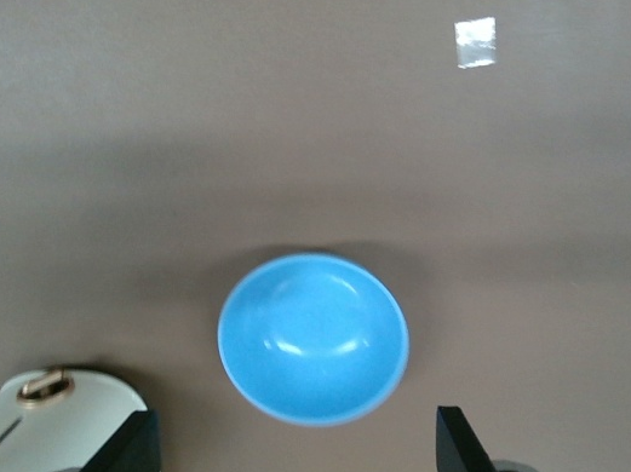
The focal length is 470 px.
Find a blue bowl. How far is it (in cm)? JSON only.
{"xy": [314, 338], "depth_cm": 38.9}
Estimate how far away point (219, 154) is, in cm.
34.9
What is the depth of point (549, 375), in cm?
39.7
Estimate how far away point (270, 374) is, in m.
0.374
